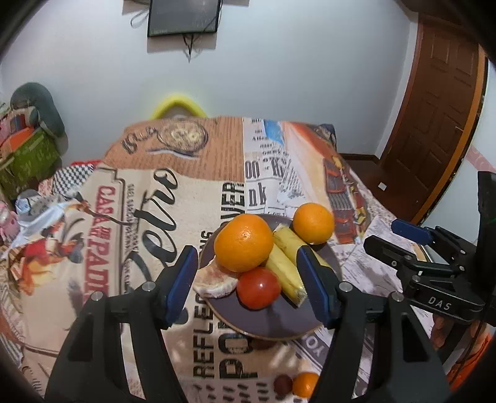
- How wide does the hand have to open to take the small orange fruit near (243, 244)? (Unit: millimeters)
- 63 mm
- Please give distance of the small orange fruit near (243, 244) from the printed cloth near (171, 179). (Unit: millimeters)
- 216 mm
